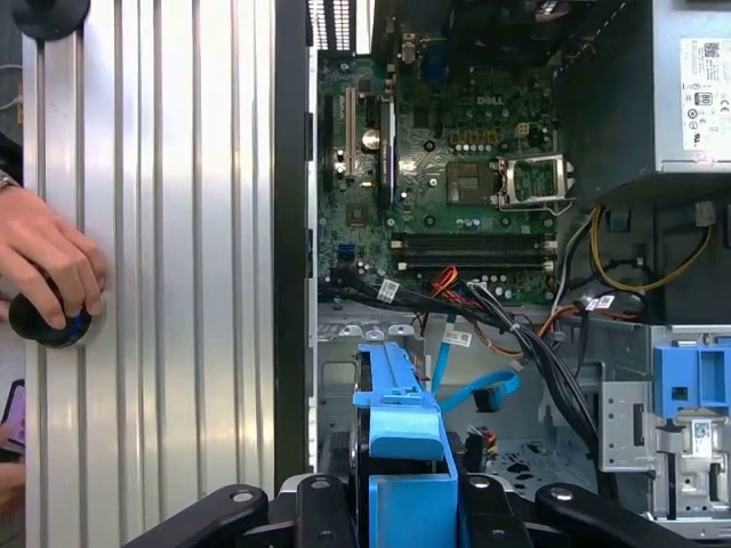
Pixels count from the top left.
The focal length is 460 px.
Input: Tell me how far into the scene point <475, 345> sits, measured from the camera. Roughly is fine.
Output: The camera is separated from point <475, 345> by 461 mm.
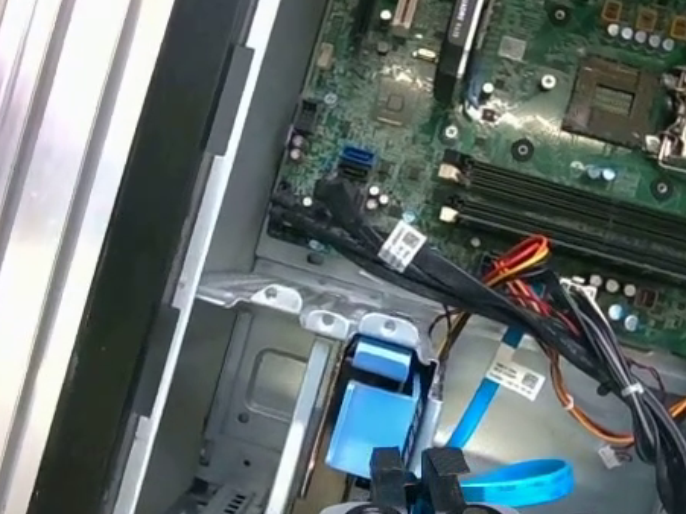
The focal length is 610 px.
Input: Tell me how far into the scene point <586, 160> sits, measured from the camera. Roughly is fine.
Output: The camera is separated from point <586, 160> by 307 mm.
